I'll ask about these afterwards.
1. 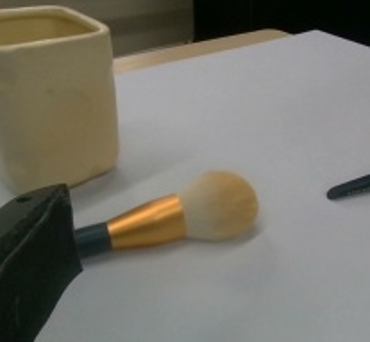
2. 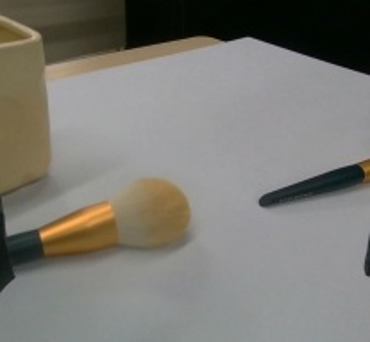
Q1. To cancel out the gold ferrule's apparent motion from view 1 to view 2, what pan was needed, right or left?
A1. left

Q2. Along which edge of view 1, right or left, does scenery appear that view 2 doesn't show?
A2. left

